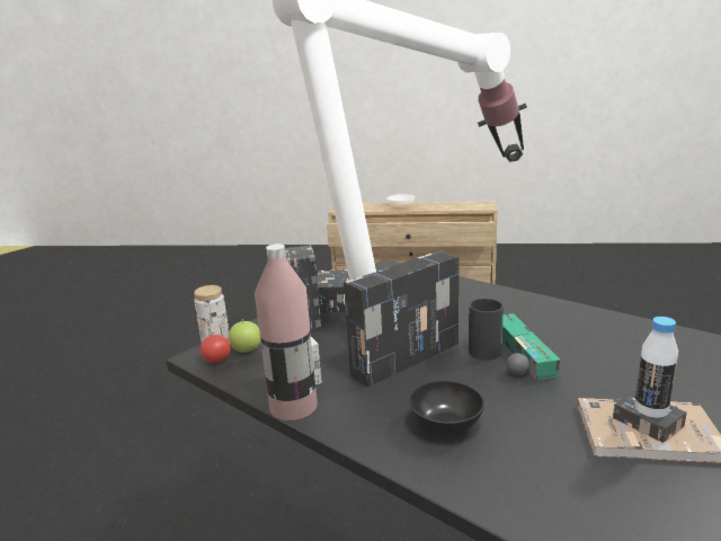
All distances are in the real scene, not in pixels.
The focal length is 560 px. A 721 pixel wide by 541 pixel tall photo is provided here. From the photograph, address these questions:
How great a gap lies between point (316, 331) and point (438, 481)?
1.841 ft

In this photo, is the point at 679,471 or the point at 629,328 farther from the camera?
the point at 629,328

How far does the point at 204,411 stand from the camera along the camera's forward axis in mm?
2372

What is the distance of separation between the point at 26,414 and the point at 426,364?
6.794ft

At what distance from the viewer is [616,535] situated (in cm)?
72.9

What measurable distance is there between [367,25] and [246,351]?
2.312 ft

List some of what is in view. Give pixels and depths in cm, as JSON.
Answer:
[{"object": "book", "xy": [641, 445], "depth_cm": 86.3}, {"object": "bottle", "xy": [657, 370], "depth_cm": 85.4}, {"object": "box", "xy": [530, 348], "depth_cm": 111.7}]

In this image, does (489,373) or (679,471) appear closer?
(679,471)

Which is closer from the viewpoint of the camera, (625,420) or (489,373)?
(625,420)

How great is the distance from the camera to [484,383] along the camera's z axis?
1079 mm

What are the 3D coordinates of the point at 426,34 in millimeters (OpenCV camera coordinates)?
(125, -447, 1067)

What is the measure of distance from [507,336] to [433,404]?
286 mm

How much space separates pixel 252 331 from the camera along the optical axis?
1.226m

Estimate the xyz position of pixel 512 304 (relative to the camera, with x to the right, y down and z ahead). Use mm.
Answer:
(378, 86, 1406)

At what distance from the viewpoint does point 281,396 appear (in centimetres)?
98.9

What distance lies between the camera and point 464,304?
1422 millimetres

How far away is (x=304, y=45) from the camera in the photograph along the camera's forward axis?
0.968 meters

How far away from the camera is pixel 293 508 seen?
72.01 inches
